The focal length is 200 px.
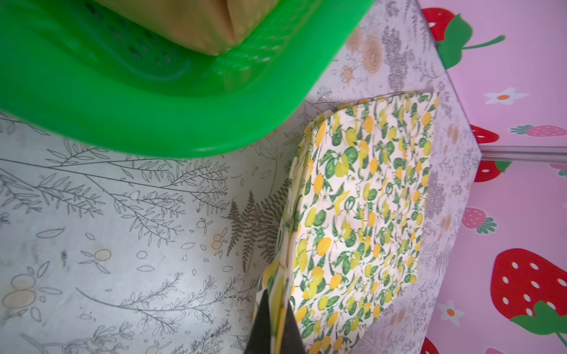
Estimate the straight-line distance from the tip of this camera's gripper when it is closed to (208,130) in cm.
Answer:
7.6

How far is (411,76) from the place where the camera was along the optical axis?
0.298 metres

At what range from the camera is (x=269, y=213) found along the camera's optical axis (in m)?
0.198

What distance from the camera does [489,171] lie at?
0.596 meters

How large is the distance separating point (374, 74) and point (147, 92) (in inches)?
10.58

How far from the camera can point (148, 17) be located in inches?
4.27

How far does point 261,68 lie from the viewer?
0.087 m

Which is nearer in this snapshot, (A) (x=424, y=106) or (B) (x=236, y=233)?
(B) (x=236, y=233)

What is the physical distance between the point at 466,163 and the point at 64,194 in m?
0.743

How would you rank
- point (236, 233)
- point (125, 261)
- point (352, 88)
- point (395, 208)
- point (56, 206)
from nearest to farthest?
point (56, 206) < point (125, 261) < point (236, 233) < point (352, 88) < point (395, 208)

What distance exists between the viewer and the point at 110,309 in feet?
0.455

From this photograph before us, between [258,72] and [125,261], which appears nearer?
[258,72]

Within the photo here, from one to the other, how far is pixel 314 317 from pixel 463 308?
63.0 cm

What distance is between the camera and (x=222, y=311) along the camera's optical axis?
188 mm

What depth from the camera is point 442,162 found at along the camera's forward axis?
1.400 feet

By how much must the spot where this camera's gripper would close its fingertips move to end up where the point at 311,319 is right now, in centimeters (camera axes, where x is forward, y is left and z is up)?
(14.4, -4.2, -10.4)

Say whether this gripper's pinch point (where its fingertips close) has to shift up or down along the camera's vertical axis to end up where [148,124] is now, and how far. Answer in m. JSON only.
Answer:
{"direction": "up", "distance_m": 0.067}

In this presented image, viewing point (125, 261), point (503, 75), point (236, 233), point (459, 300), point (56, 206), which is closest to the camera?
point (56, 206)

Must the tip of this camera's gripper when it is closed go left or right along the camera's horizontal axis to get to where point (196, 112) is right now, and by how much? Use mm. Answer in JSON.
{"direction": "left", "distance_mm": 27}

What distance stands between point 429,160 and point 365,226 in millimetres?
216

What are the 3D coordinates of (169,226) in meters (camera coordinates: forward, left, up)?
(0.150, 0.081, -0.031)

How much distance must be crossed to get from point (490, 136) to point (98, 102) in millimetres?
833

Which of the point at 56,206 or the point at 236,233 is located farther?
the point at 236,233

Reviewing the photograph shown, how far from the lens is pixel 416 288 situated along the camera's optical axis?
0.472m

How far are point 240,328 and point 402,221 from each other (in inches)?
11.84

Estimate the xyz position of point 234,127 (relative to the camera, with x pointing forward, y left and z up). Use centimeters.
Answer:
(7.3, 1.6, 1.9)

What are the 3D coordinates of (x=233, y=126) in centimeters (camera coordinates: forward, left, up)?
(7.3, 1.6, 1.9)
